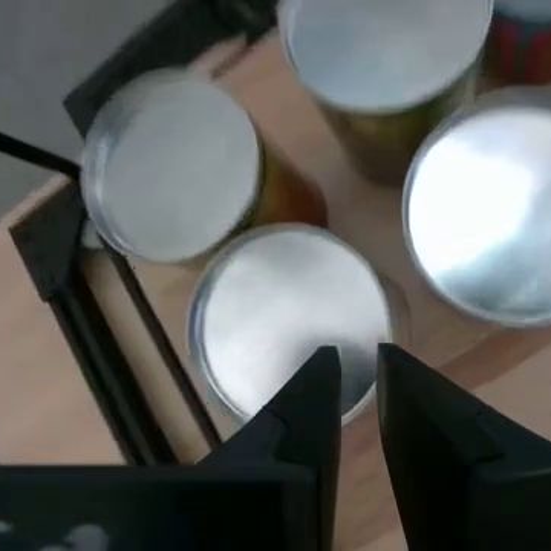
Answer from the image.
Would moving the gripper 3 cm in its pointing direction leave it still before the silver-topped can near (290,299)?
yes
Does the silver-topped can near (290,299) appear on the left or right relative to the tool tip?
left
